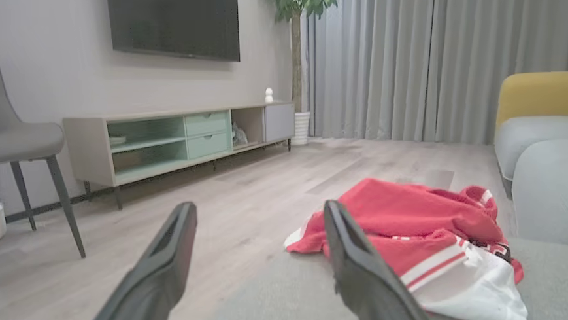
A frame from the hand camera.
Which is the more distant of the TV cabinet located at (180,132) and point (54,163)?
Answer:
the TV cabinet located at (180,132)
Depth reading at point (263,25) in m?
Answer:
3.25 m
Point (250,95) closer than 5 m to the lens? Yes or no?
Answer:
yes
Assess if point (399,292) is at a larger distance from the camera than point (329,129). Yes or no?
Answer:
no
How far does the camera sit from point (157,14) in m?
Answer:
2.06 m
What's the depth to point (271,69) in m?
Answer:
3.44 m
